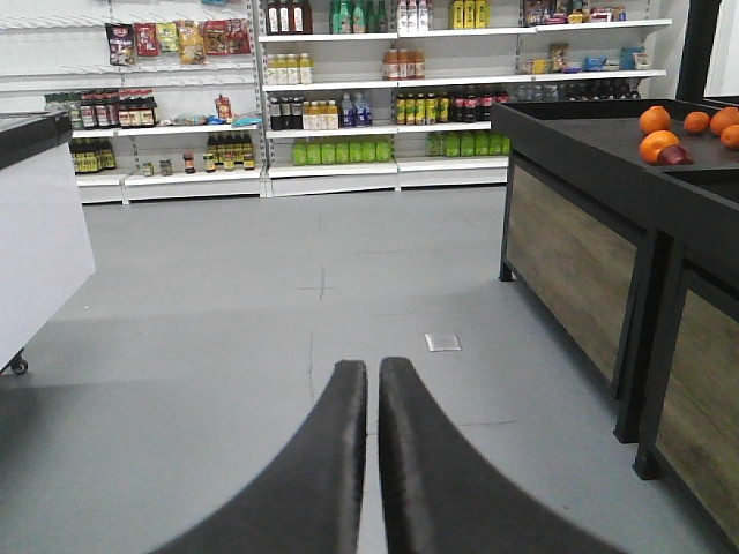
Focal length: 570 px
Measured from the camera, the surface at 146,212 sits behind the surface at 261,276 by 1.02 m.
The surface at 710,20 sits 2.15 m from the camera.
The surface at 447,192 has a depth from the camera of 3.93 m.
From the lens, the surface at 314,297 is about 2.44 m away.
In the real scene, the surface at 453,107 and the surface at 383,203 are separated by 0.91 m, point to point.
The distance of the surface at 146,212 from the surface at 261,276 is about 1.43 m.
